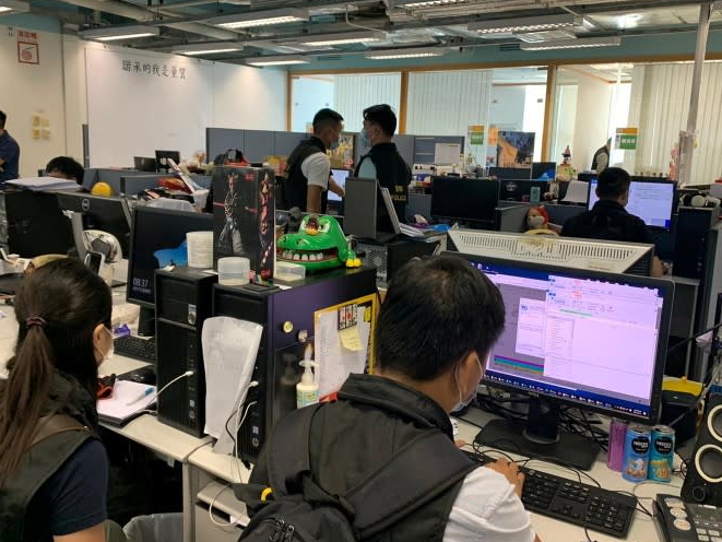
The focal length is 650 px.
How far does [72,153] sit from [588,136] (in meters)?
8.02

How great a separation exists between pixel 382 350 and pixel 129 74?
10.1 metres

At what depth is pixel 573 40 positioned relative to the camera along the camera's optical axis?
767 centimetres

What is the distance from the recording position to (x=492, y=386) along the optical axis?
1700 mm

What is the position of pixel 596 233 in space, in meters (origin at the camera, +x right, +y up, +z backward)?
(1.34, 0.21, -3.69)

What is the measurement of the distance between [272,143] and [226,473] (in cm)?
852

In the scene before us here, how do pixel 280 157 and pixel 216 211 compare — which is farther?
pixel 280 157

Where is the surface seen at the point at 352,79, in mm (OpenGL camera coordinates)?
(-159, 3489, -11833)

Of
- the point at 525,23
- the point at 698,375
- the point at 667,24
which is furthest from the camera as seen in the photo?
the point at 667,24

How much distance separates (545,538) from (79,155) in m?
9.47

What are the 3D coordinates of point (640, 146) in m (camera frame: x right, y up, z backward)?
(4.03, 1.79, -9.36)

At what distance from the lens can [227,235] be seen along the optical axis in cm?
166

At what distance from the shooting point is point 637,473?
1.51 m

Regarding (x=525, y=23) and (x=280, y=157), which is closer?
(x=525, y=23)

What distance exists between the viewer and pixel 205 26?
27.0 ft

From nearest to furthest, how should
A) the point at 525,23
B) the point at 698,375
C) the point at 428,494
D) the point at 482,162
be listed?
the point at 428,494 → the point at 698,375 → the point at 525,23 → the point at 482,162

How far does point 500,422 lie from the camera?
178 cm

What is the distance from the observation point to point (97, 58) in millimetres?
9501

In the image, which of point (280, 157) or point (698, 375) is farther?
point (280, 157)

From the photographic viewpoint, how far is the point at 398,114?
11205mm

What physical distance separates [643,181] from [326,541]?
500 cm

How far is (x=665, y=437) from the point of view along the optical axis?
4.91 ft

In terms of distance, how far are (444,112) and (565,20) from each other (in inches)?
184
